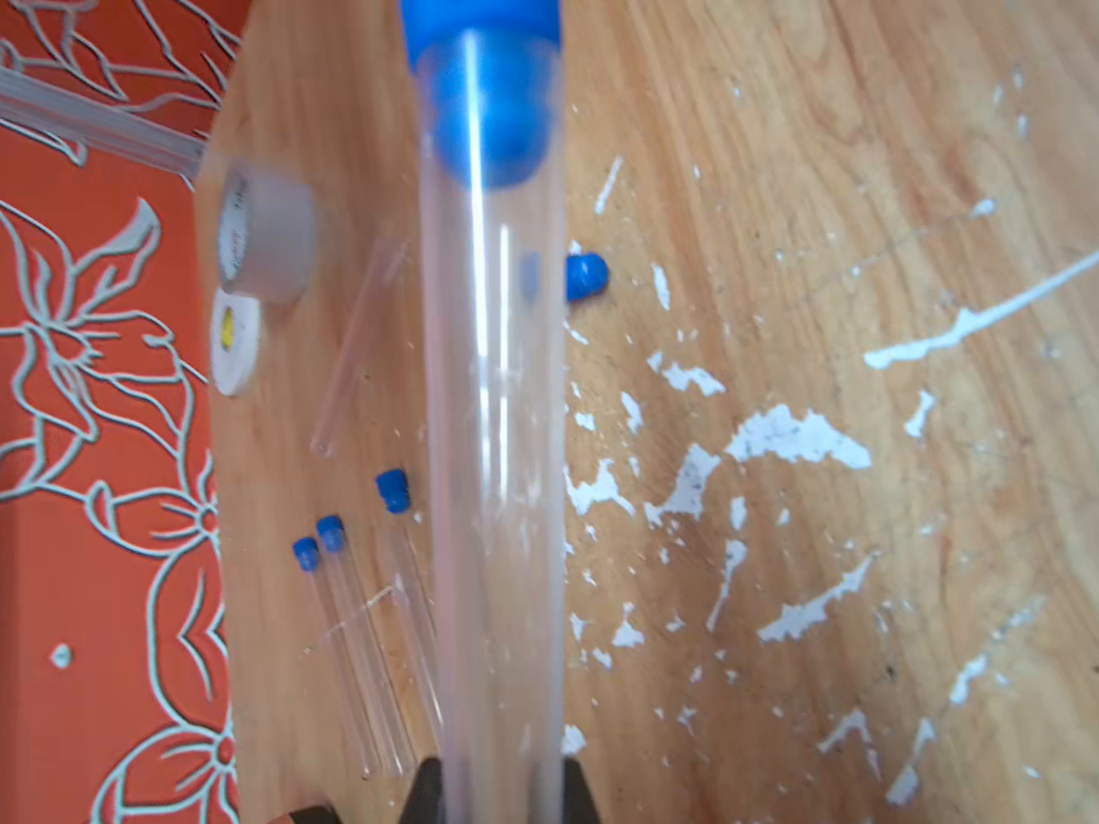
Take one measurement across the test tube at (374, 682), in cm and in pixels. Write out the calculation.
Physical span: about 15.5 cm
Edge pixels: (327, 516), (400, 774)
Span in pixels = sqrt((400 - 327)^2 + (774 - 516)^2) = 268 px
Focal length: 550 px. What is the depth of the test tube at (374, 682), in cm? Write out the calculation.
Depth = focal length * physical span / span in pixels = 550 * 15.5 / 268 = 31.8 cm
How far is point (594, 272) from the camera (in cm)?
20.1
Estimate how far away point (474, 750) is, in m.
0.062
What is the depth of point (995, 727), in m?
0.123
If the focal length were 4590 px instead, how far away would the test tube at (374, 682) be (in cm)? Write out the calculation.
Depth = focal length * physical span / span in pixels = 4590 * 15.5 / 268 = 265.5 cm
